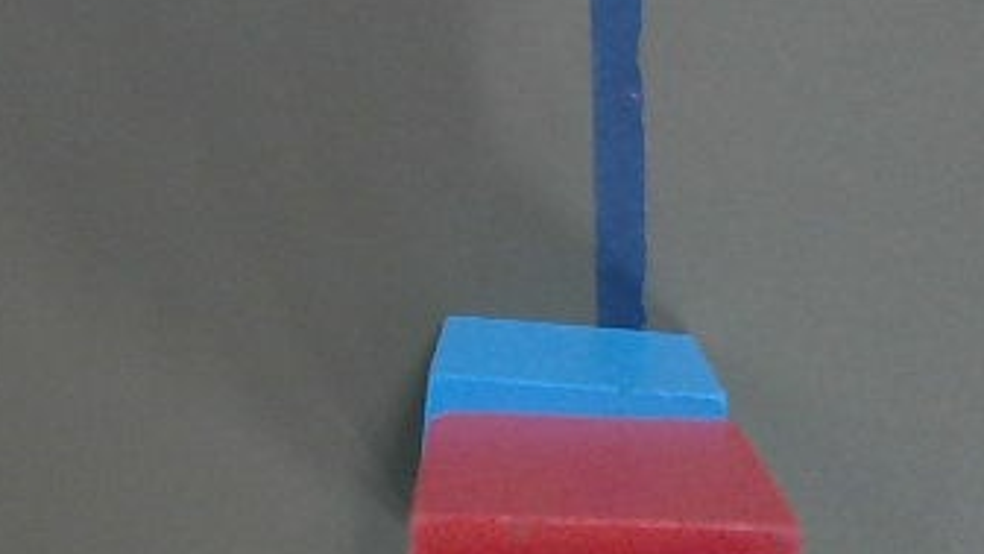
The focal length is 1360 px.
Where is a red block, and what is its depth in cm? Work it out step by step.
Pixel: (516, 493)
Endpoints: (417, 490), (783, 495)
Apparent size = √((783 - 417)² + (495 - 490)²) = 366 px
Actual size ≈ 4.9 cm
Distance from the camera = focal length · actual size / apparent size = 1360 · 4.9 / 366 = 18.2 cm
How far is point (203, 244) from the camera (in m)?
0.266
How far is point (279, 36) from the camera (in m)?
0.261
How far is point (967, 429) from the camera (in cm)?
26.8
